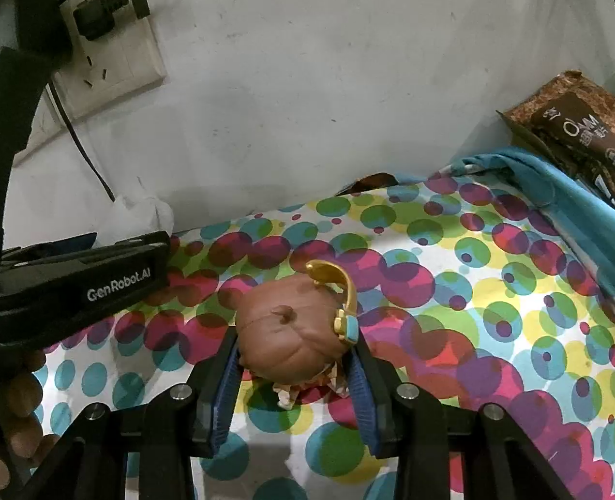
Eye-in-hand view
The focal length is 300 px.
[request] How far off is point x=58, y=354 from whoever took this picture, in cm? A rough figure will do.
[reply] About 13 cm.
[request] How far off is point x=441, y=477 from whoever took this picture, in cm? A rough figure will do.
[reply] About 4 cm.
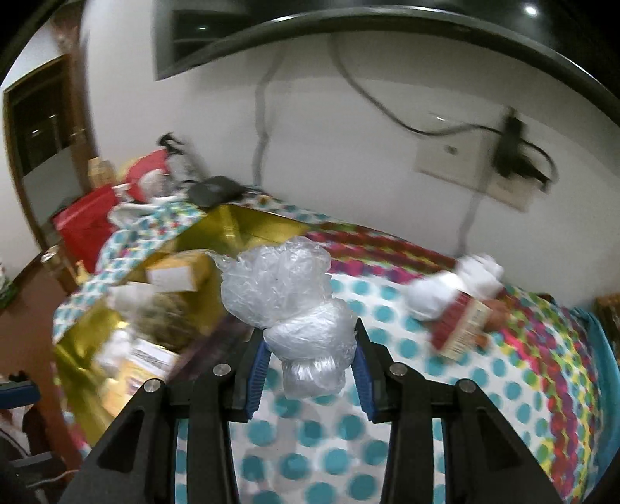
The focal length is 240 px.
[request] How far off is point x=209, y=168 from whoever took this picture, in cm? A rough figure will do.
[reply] About 53 cm.
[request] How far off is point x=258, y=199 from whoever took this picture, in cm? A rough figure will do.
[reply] About 46 cm.
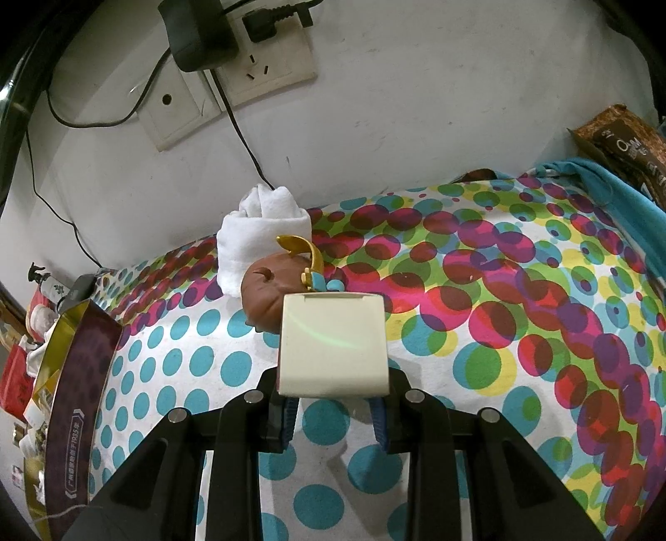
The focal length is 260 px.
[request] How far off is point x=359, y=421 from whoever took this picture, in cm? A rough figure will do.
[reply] About 11 cm.
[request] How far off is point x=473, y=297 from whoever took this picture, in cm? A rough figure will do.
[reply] About 12 cm.
